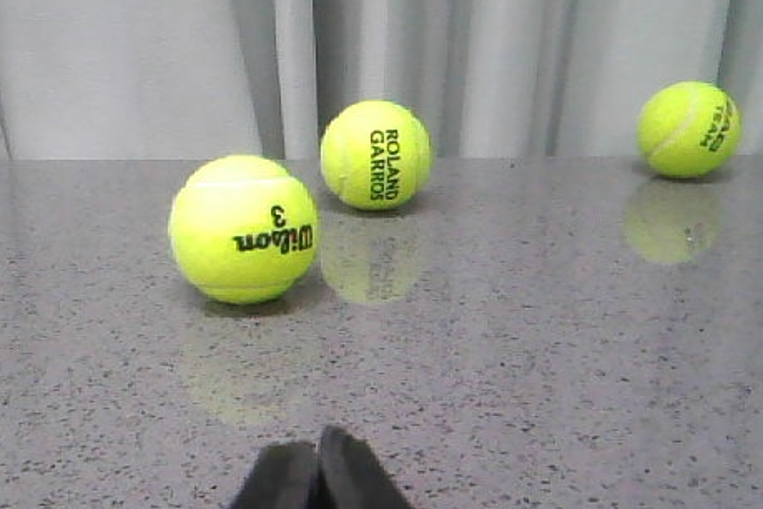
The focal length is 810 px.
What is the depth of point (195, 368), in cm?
32.7
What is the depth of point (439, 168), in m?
0.616
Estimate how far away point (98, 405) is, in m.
0.303
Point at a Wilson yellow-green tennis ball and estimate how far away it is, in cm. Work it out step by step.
Position in the image: (243, 222)
Endpoints: (190, 177), (293, 280)
Apparent size = sqrt((293 - 190)^2 + (280 - 177)^2) = 146 px
Actual size: about 6.5 cm
Depth = focal length * actual size / apparent size = 810 * 6.5 / 146 = 36.1 cm
